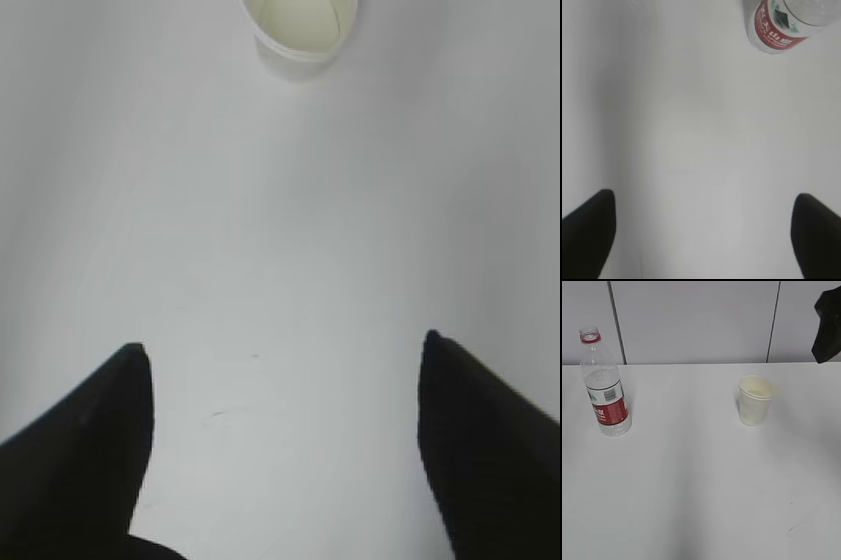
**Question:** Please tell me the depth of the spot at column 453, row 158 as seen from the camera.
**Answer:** Roughly 38.2 cm

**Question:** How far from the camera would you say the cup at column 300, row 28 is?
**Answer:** Roughly 38.4 cm

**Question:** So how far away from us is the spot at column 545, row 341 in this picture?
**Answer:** Roughly 38.1 cm

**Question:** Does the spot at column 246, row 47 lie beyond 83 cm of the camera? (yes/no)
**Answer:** No

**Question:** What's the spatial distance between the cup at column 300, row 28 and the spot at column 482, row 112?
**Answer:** Roughly 13.5 cm

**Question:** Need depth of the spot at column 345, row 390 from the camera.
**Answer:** Roughly 38.8 cm

